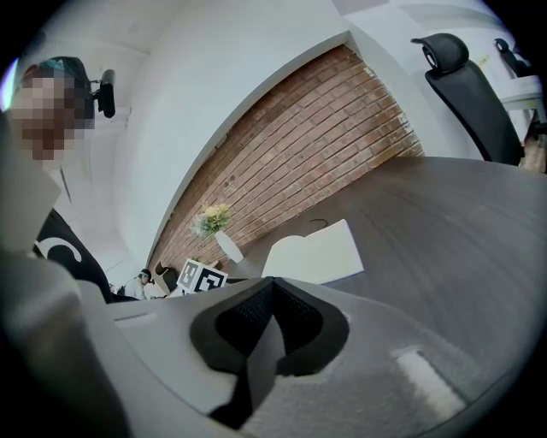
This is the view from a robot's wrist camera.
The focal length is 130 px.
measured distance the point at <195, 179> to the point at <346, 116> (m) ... 1.10
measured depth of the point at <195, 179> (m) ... 0.92
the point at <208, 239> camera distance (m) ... 1.13
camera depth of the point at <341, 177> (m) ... 0.62
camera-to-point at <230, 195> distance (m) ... 0.88
